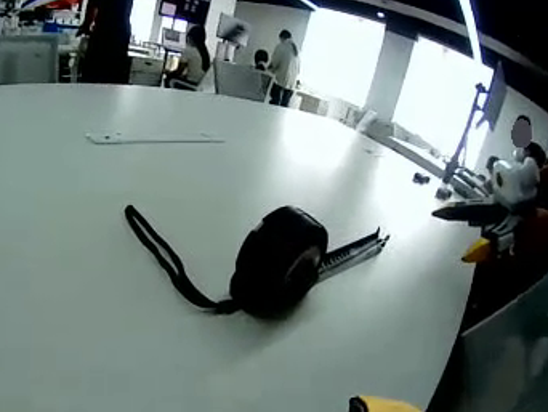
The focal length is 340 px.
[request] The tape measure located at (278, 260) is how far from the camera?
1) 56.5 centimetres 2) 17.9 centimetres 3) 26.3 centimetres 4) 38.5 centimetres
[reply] 3
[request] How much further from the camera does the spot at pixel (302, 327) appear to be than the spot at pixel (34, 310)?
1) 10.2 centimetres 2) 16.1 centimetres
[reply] 1
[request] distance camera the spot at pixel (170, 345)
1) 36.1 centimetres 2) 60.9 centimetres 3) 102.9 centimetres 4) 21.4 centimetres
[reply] 4
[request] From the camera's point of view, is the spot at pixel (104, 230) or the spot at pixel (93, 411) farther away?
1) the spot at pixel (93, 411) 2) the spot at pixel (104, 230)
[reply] 2
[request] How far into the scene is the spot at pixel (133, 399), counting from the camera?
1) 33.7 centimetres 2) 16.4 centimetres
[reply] 2
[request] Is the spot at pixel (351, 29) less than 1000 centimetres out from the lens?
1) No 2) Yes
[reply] 2
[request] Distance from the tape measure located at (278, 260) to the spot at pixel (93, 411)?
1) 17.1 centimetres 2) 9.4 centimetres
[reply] 1
